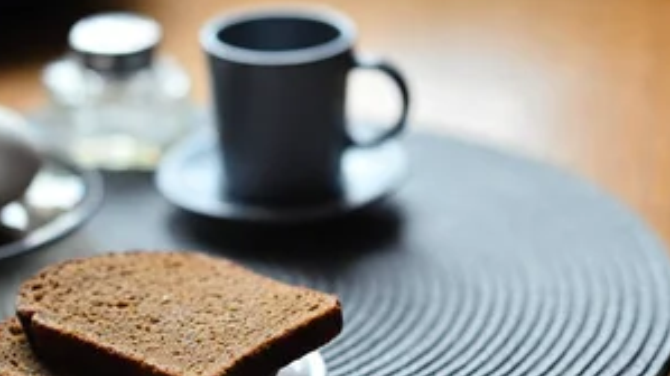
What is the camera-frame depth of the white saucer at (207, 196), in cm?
109.1
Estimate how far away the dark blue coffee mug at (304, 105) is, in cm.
106.2
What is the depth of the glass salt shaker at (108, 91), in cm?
118.6
